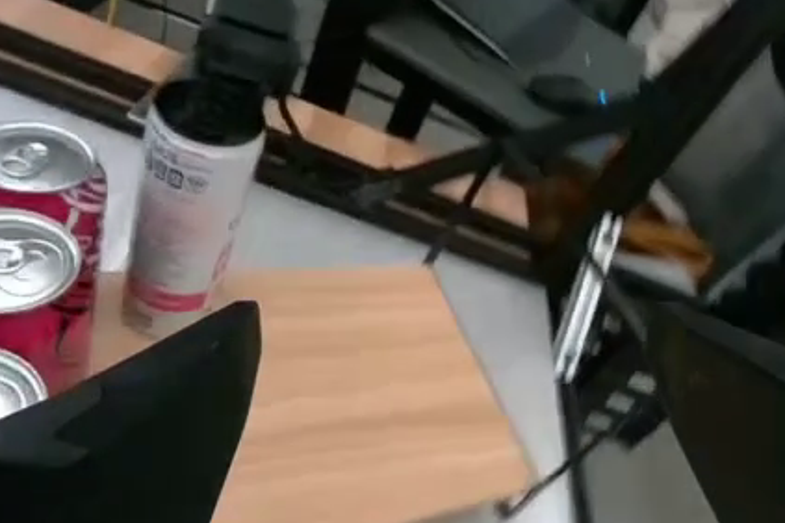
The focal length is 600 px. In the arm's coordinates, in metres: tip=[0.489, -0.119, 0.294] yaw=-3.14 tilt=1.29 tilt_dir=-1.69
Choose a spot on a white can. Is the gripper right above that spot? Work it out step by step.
White can: pixel (192, 199)
Going straight down, the gripper lands: below the picture
Error right in the picture: about -0.069 m
Error up in the picture: about 0.165 m
Picture right, in the arm's axes = (cos(yaw), sin(yaw)) = (cos(-3.14), sin(-3.14)) = (-1.000, -0.002)
Picture up, in the arm's axes = (-sin(yaw), cos(yaw)) = (0.002, -1.000)
Move = error right * picture right + error up * picture up = -0.069 * (-1.000, -0.002) + 0.165 * (0.002, -1.000) = (0.069, -0.165) m
New position = tip + move = (0.489, -0.119) + (0.069, -0.165) = (0.558, -0.284) m
Length of the move = sqrt(0.069^2 + (-0.165)^2) = 0.179 m
Lined up (within 0.02 m)? 0.179 >= 0.02, so no
